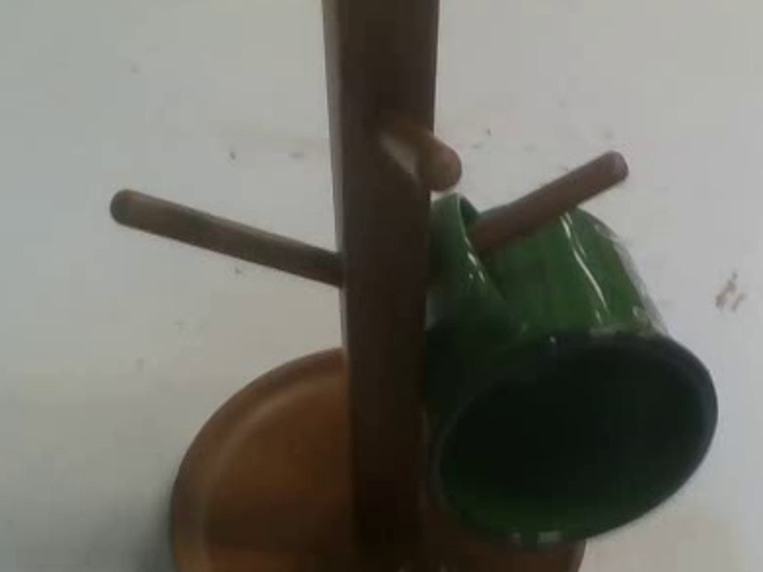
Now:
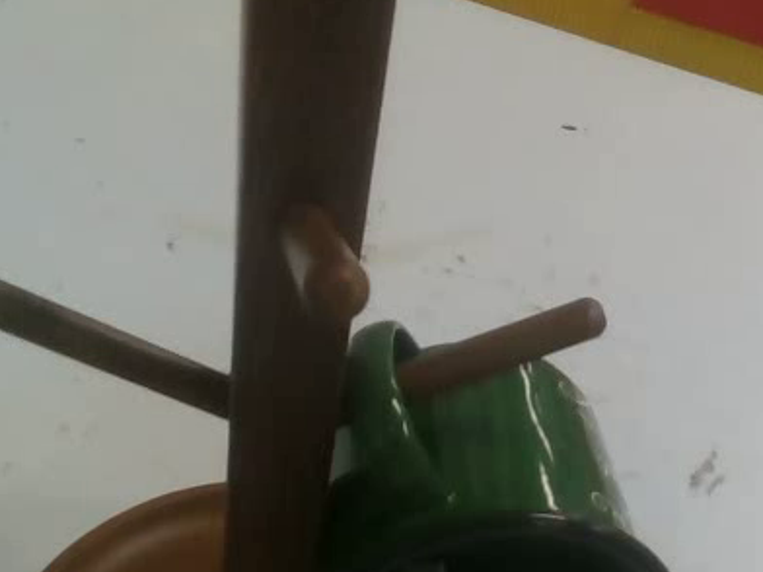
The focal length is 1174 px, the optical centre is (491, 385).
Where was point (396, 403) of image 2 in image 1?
[471, 257]
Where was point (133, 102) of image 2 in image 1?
[172, 28]
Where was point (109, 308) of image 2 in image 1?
hidden
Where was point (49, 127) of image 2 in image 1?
[105, 63]
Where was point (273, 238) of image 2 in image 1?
[370, 137]
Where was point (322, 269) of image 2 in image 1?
[425, 157]
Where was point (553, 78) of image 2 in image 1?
out of view
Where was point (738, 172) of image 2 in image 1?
[730, 14]
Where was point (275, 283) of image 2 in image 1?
[371, 173]
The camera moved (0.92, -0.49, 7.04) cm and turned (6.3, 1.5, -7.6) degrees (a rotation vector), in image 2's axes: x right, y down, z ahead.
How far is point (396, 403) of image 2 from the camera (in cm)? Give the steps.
In image 1: (471, 257)
Lens distortion: small
With the camera's turn undone = (471, 257) rotated by (-6.3, -1.5, 7.6) degrees = (449, 383)
Parallax in x = 449 − 396 = 53 px
Pixels from centre = 449 − 491 = -42 px
Depth = (focal length × move right − pixels from centre × move ahead) / parallax = (1174 × 0.92 − (-42) × 7.04) / 53 = (1080.08 − (-295.68)) / 53 = 1375.76 / 53 = 26.0 cm
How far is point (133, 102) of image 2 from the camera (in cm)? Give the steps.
In image 1: (172, 28)
Lens distortion: small
With the camera's turn undone = (172, 28) rotated by (-6.3, -1.5, 7.6) degrees = (189, 123)
Parallax in x = 189 − 133 = 56 px
Pixels from centre = 189 − 491 = -302 px
Depth = (focal length × move right − pixels from centre × move ahead) / parallax = (1174 × 0.92 − (-302) × 7.04) / 56 = (1080.08 − (-2126.08)) / 56 = 3206.16 / 56 = 57.3 cm
